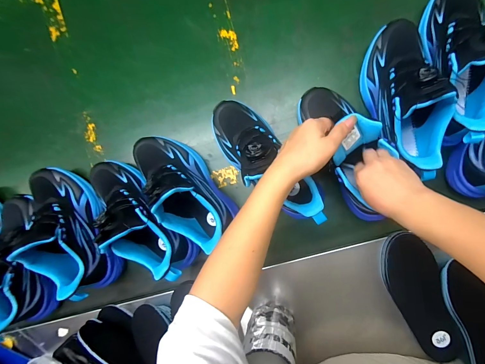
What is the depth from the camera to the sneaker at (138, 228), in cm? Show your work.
Edge pixels: (90, 170), (176, 279)
True size across the view ≈ 22.3 cm
Apparent size = √((176 - 90)² + (279 - 170)²) = 139 px
Focal length ≈ 250 px
Depth = focal length × true size / apparent size = 250 × 22.3 / 139 = 40.1 cm
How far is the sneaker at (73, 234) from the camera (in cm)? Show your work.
Edge pixels: (60, 168), (60, 301)
True size across the view ≈ 22.4 cm
Apparent size = 301 - 168 = 133 px
Depth = focal length × true size / apparent size = 250 × 22.4 / 133 = 42.1 cm
